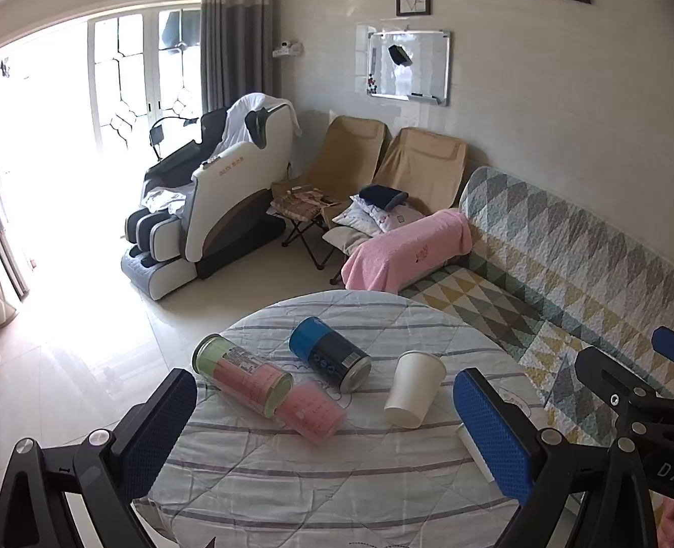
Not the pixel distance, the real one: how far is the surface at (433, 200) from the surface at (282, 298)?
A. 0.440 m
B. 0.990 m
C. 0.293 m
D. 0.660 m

B

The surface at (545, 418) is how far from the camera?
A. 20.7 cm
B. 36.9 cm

B

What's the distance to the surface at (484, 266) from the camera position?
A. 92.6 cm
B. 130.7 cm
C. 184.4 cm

B

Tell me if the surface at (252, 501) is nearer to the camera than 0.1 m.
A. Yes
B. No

B

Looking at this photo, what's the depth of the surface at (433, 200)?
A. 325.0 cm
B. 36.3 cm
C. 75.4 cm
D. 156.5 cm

D

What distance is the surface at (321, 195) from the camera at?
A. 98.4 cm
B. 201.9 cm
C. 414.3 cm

B

